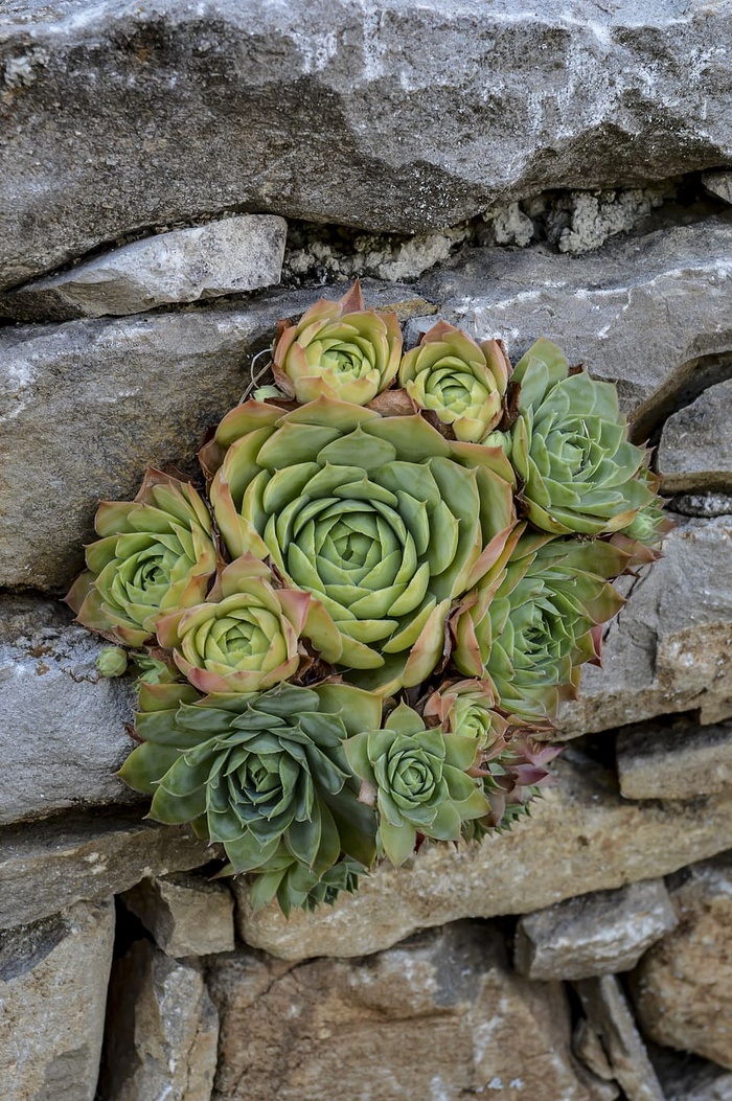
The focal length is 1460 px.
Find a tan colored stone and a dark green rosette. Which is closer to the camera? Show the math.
Tan colored stone: pixel (184, 914), depth: about 51.4 cm
Dark green rosette: pixel (258, 774), depth: about 40.9 cm
Comparison: 40.9 < 51.4
Closer to the camera: dark green rosette
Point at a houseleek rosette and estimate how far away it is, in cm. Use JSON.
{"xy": [362, 525], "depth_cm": 40.4}
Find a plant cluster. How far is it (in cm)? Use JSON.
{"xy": [367, 597], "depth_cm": 39.8}
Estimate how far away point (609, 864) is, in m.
0.57
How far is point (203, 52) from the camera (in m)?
0.40
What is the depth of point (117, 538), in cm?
42.6
